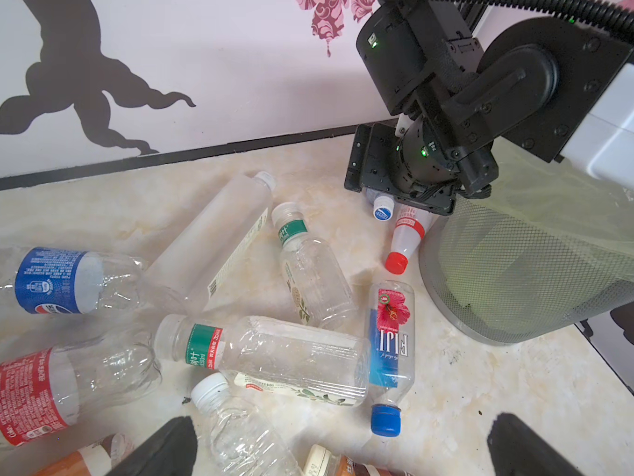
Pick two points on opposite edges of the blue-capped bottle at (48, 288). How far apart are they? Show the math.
True size ~ 5.4 cm
Endpoints: (48, 248), (48, 313)
Size in pixels = 313 - 248 = 65 px
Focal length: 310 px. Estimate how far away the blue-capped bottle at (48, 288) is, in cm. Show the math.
Distance from the camera = focal length * true size / size in pixels = 310 * 5.4 / 65 = 25.8 cm
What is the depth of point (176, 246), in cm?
32.5
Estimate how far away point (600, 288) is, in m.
0.311
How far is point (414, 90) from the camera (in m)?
0.223
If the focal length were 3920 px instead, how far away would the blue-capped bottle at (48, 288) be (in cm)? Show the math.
Distance from the camera = focal length * true size / size in pixels = 3920 * 5.4 / 65 = 325.7 cm
